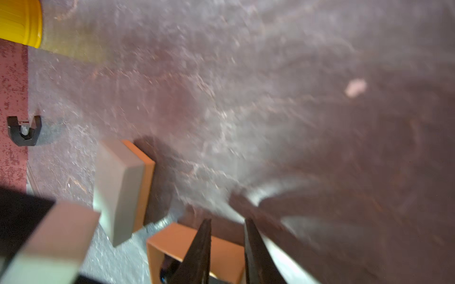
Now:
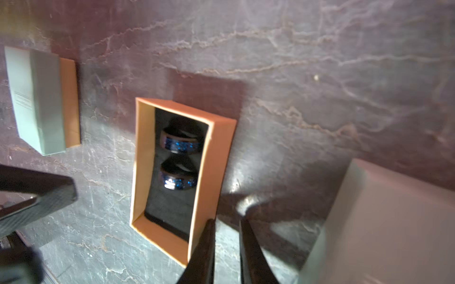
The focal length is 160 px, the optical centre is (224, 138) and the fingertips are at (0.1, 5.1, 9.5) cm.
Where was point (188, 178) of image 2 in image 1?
out of view
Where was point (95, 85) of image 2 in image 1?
[171, 191]
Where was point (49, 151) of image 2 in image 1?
[116, 243]
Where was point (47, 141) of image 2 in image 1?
[118, 234]
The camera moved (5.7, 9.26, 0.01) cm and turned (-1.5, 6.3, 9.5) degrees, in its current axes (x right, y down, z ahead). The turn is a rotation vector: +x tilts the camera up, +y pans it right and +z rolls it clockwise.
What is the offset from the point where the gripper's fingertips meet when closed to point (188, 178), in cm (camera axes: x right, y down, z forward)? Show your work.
In image 1: out of view, so can't triangulate
Depth by eye ≈ 8.9 cm
Right of the camera = (x - centre x) · depth / focal length = (188 - 224) · 8.9 / 160 = -2.0 cm
Down from the camera = (y - centre y) · depth / focal length = (178 - 138) · 8.9 / 160 = 2.2 cm
Offset = (right, down, depth) - fingertips = (-2.0, 2.2, 8.9) - (0.1, 5.1, 9.5) = (-2.1, -2.9, -0.6) cm
Is that point where the fingertips would close? no
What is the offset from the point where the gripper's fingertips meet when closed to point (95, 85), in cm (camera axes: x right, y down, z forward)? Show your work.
In image 1: (171, 191)
Lens distortion: small
Corrected for the turn = (171, 191) rotated by (1.5, -6.3, -9.5) degrees = (161, 198)
Disparity in y = 198 - 85 = 113 px
Pixels from centre = 198 - 138 = 60 px
Depth = (focal length · move down - pixels from centre · move ahead) / disparity = (160 · 9.26 - 60 · 0.01) / 113 = (1481.6 - 0.6) / 113 = 1481 / 113 = 13.1 cm
Right of the camera ≈ -10.6 cm
Down from the camera ≈ -4.1 cm
Offset = (right, down, depth) - fingertips = (-10.6, -4.1, 13.1) - (0.1, 5.1, 9.5) = (-10.7, -9.2, 3.6) cm
Is that point where the fingertips would close? no
